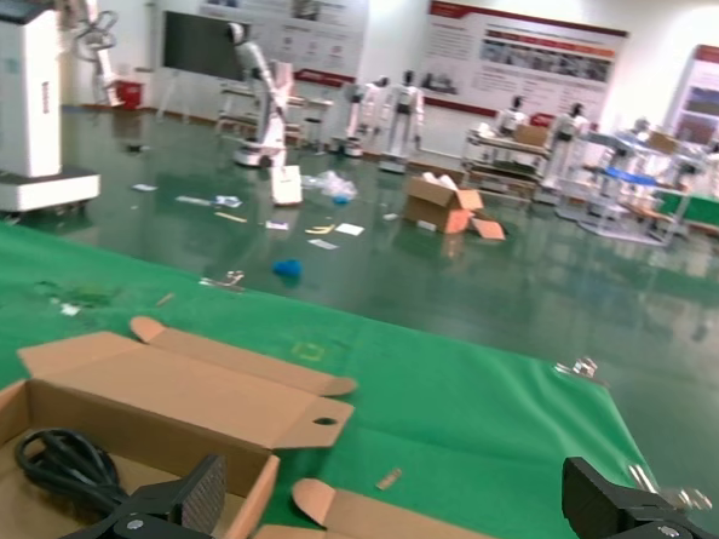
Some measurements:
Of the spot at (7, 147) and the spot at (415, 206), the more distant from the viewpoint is the spot at (415, 206).
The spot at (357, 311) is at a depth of 2.57 meters.
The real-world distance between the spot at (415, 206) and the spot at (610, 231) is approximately 3.07 meters.
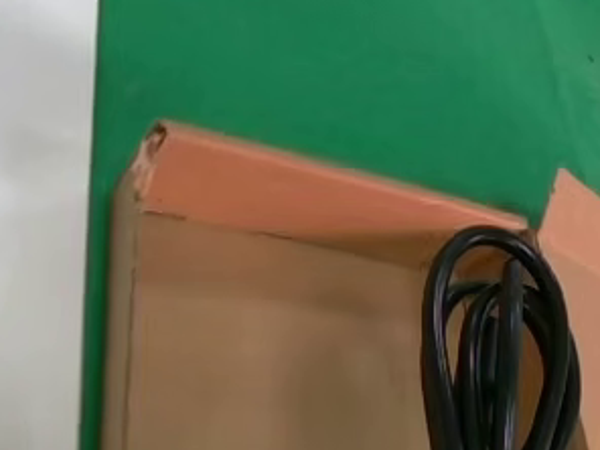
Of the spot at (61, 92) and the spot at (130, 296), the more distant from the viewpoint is the spot at (61, 92).
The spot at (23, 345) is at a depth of 0.27 meters.
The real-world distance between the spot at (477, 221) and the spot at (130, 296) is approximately 0.16 meters.
